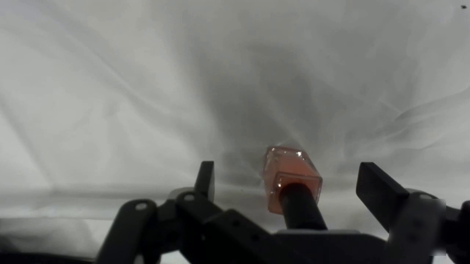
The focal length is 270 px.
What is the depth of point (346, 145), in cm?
18.5
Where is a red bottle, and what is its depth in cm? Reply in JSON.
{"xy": [289, 168], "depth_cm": 15.9}
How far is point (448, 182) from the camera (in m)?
0.192
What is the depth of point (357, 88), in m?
0.174
